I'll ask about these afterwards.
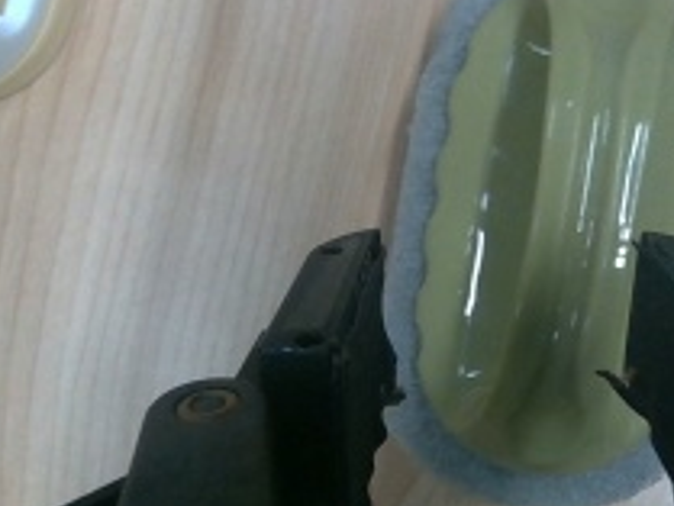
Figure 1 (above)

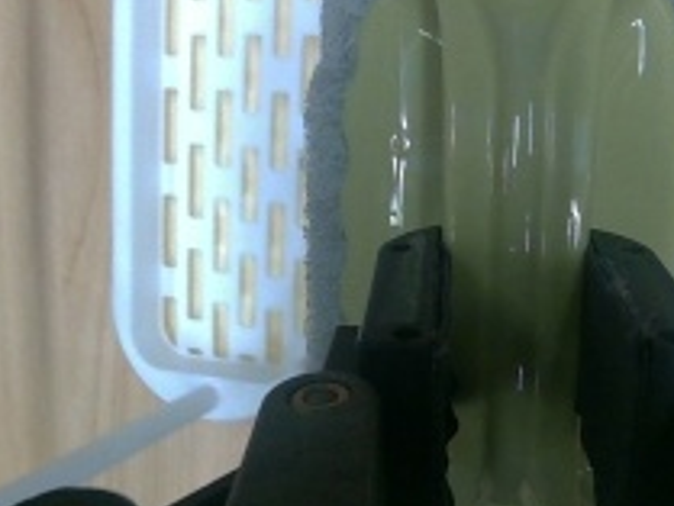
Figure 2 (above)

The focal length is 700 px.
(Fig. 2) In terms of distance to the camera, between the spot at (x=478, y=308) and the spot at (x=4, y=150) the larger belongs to the spot at (x=4, y=150).
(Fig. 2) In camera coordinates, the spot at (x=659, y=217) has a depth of 4.3 in.
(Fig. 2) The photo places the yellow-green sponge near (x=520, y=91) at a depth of 3.7 in.
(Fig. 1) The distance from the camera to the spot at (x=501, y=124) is 6.2 in.
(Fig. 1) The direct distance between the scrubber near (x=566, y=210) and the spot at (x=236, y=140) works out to 4.0 in.
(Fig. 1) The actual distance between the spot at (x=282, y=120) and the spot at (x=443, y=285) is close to 2.8 in.
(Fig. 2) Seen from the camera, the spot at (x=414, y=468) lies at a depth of 3.1 in.
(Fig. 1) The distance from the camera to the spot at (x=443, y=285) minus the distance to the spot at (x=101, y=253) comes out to -1.9 in.
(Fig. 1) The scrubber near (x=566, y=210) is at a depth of 5.3 in.
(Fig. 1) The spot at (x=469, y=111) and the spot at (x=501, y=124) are 0.3 in apart.
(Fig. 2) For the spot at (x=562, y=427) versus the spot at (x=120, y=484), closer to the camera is the spot at (x=562, y=427).
